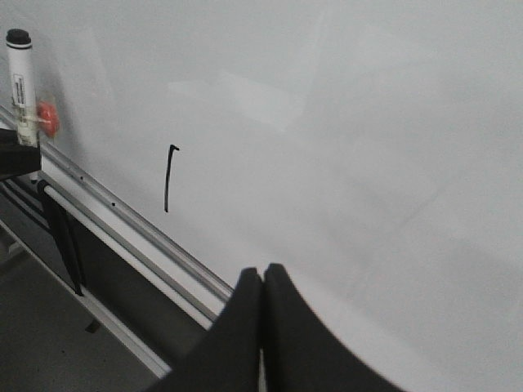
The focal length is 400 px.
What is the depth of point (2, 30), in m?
0.361
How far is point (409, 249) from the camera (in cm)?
20.7
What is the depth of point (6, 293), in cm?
117.3
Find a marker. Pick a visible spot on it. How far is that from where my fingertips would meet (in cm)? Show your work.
Where the fingertips would meet: pixel (267, 295), depth ≈ 11.7 cm
Marker: pixel (19, 40), depth ≈ 27.3 cm
Ahead = object depth − fingertip depth = 27.3 − 11.7 = 15.6 cm
Right of the fingertips ≈ -16.7 cm
Down from the fingertips ≈ -13.1 cm
Distance = √(ahead² + right² + down²) = √(15.6² + (-16.7)² + (-13.1)²) = 26.3 cm
